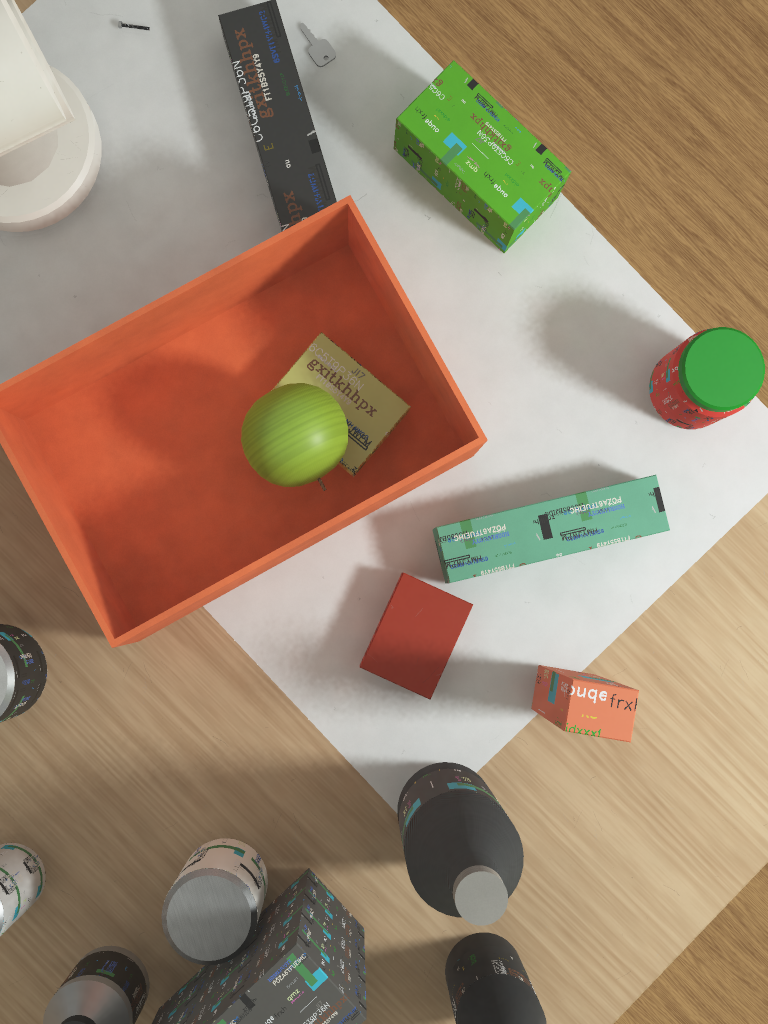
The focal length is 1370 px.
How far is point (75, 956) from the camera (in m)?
1.05
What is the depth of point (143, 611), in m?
1.07
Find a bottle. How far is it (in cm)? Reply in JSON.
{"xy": [459, 843], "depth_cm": 83.8}
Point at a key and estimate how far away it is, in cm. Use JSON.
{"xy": [318, 48], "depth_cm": 109.6}
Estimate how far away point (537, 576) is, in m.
1.08
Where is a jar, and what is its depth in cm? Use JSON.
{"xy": [707, 378], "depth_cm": 98.4}
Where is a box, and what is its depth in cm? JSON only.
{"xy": [479, 156], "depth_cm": 102.3}
